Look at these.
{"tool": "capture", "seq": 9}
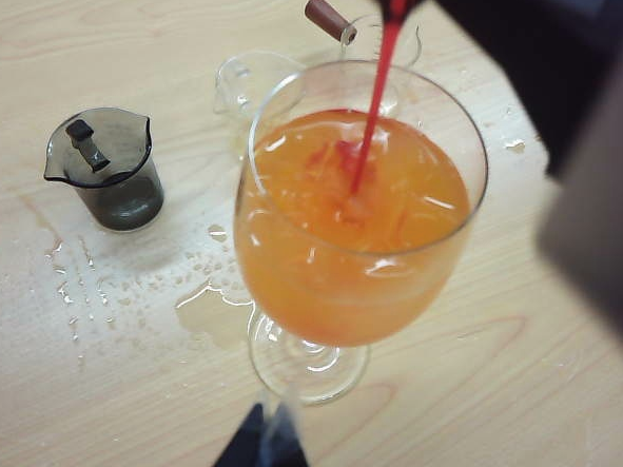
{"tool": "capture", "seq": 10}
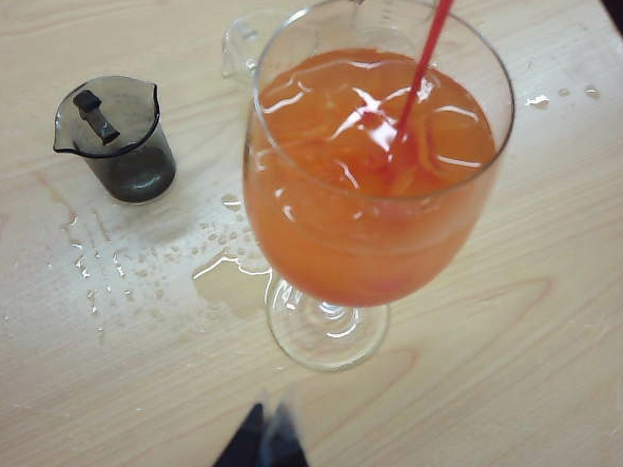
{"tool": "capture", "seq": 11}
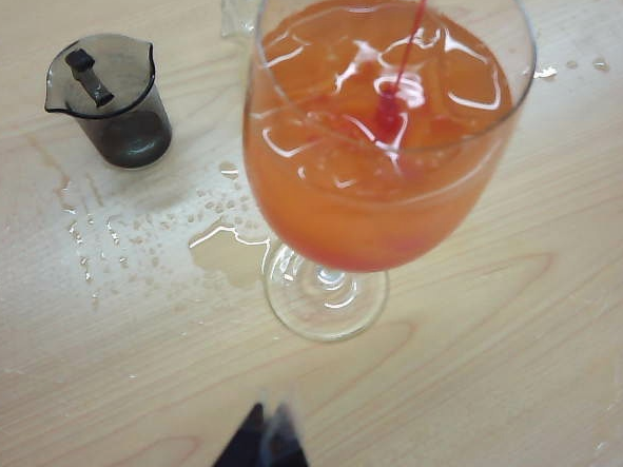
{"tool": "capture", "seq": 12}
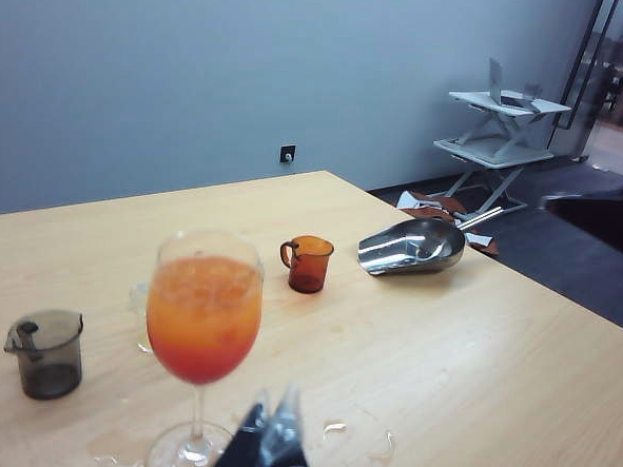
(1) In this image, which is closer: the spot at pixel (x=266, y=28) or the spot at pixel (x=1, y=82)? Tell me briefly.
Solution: The spot at pixel (x=1, y=82).
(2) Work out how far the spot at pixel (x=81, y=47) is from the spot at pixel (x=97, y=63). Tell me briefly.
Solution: It's about 0.074 m.
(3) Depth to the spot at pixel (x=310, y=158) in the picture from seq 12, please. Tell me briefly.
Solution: The camera is 2.638 m from the spot at pixel (x=310, y=158) in the picture from seq 12.
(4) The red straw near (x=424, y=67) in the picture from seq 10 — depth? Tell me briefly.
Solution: I'd say 0.144 m.
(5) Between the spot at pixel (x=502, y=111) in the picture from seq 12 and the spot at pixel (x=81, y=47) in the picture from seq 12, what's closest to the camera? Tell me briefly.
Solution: The spot at pixel (x=81, y=47) in the picture from seq 12 is nearer the lens.
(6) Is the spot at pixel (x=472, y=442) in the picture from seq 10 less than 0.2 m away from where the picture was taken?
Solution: no
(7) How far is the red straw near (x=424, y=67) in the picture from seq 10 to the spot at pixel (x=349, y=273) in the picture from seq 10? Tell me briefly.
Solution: approx 0.066 m
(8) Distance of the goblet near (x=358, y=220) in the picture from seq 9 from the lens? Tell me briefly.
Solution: 0.142 m from the camera.
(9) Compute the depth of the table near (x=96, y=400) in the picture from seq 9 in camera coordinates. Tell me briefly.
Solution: About 0.277 m from the camera.
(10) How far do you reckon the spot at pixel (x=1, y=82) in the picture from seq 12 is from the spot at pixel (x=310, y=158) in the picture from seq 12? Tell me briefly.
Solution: Straight line: 1.474 m.
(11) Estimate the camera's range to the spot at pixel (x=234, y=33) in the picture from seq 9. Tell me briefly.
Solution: 0.424 m or so.
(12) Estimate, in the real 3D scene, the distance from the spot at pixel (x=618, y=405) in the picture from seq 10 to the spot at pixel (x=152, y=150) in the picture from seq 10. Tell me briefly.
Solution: About 0.312 m, straight-line.
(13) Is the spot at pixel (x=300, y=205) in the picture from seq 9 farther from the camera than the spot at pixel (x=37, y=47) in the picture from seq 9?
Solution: no
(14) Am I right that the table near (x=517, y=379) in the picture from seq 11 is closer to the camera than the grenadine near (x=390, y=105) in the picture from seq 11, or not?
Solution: no
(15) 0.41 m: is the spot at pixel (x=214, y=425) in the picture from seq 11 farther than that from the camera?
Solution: no
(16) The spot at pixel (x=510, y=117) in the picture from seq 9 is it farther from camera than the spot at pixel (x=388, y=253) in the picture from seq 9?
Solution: yes
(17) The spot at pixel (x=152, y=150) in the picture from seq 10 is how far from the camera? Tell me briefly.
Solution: I'd say 0.286 m.
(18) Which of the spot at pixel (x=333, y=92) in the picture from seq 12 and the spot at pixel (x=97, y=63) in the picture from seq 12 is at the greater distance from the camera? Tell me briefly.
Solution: My answer is the spot at pixel (x=333, y=92) in the picture from seq 12.
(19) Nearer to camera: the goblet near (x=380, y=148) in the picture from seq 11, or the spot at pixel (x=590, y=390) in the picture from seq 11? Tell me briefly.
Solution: Going with the goblet near (x=380, y=148) in the picture from seq 11.
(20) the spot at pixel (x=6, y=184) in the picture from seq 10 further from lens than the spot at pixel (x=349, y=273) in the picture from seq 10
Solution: yes
